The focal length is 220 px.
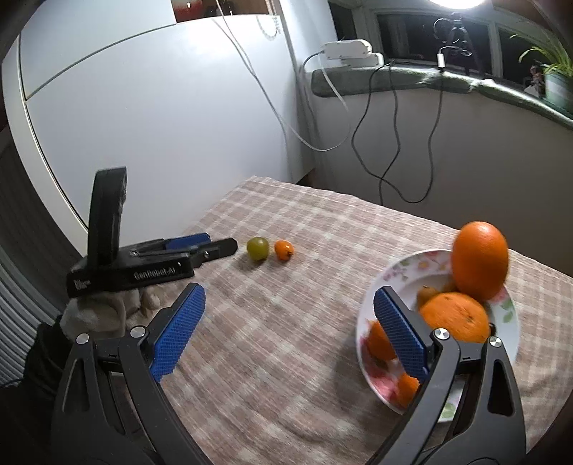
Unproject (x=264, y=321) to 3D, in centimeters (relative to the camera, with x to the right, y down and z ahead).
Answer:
(-2.6, 10.8, 23.3)

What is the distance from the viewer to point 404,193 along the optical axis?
556mm

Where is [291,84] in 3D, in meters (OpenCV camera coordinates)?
(0.011, -0.400, 0.533)

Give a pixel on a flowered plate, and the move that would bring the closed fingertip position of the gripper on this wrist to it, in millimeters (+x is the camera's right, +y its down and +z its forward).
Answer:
(404, 268), offset (123, 9, 78)

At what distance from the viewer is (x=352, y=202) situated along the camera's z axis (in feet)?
1.149

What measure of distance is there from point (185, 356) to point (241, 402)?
92 millimetres

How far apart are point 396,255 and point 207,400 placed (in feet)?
0.921

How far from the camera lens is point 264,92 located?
481mm

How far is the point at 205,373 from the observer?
189 mm

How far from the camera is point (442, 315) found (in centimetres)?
12.9

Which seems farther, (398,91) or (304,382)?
(398,91)

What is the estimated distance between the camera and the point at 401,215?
30.6 cm

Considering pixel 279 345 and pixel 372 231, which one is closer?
pixel 279 345

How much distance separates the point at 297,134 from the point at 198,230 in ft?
1.345

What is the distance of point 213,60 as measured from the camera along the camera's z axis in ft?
1.126

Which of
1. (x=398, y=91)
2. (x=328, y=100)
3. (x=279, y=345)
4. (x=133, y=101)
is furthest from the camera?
(x=328, y=100)

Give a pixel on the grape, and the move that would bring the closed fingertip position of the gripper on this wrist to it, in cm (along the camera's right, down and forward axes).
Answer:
(258, 248), offset (-4.0, -0.7, 16.3)

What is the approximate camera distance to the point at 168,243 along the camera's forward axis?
0.769ft

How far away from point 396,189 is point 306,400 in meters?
0.562
